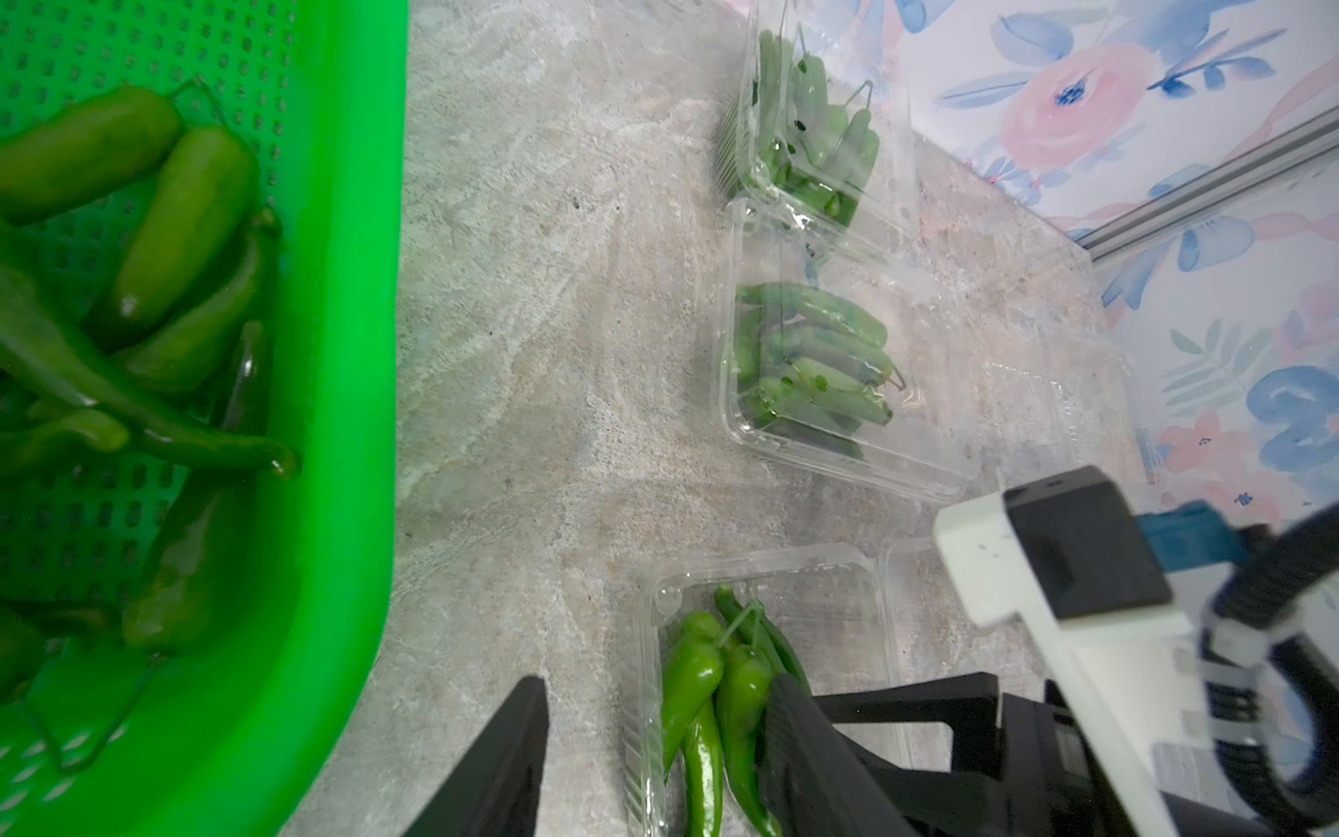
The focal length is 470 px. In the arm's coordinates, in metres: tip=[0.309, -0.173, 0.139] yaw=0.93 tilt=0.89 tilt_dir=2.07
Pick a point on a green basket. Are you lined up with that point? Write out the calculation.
Green basket: pixel (211, 759)
Going straight down, the gripper lands at: (526, 639)
Error right in the image ≈ -0.077 m
Error up in the image ≈ -0.010 m
Image right, in the arm's axes = (cos(yaw), sin(yaw)) = (cos(0.93), sin(0.93)) = (0.598, 0.802)
Image up, in the arm's axes = (-sin(yaw), cos(yaw)) = (-0.802, 0.598)
Move = error right × image right + error up × image up = -0.077 × (0.598, 0.802) + (-0.010) × (-0.802, 0.598) = (-0.038, -0.068) m
New position = tip + move = (0.309, -0.173) + (-0.038, -0.068) = (0.271, -0.241) m
Distance to move = √((-0.038)² + (-0.068)²) = 0.078 m
Lined up (within 0.02 m)? 0.078 ≥ 0.02, so no
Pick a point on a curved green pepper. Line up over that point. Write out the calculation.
Curved green pepper: pixel (109, 137)
Going straight down, the gripper lands at: (526, 639)
Error right in the image ≈ -0.153 m
Error up in the image ≈ 0.150 m
Image right, in the arm's axes = (cos(yaw), sin(yaw)) = (cos(0.93), sin(0.93)) = (0.598, 0.802)
Image up, in the arm's axes = (-sin(yaw), cos(yaw)) = (-0.802, 0.598)
Move = error right × image right + error up × image up = -0.153 × (0.598, 0.802) + 0.150 × (-0.802, 0.598) = (-0.212, -0.033) m
New position = tip + move = (0.309, -0.173) + (-0.212, -0.033) = (0.097, -0.206) m
Distance to move = √((-0.212)² + (-0.033)²) = 0.215 m
Lined up to begin with (within 0.02 m)? 0.215 ≥ 0.02, so no
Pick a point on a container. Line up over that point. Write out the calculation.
Container: pixel (788, 411)
Going straight down, the gripper lands at: (526, 639)
Error right in the image ≈ 0.115 m
Error up in the image ≈ 0.100 m
Image right, in the arm's axes = (cos(yaw), sin(yaw)) = (cos(0.93), sin(0.93)) = (0.598, 0.802)
Image up, in the arm's axes = (-sin(yaw), cos(yaw)) = (-0.802, 0.598)
Move = error right × image right + error up × image up = 0.115 × (0.598, 0.802) + 0.100 × (-0.802, 0.598) = (-0.011, 0.152) m
New position = tip + move = (0.309, -0.173) + (-0.011, 0.152) = (0.298, -0.021) m
Distance to move = √((-0.011)² + 0.152²) = 0.152 m
Lined up to begin with (within 0.02 m)? 0.152 ≥ 0.02, so no
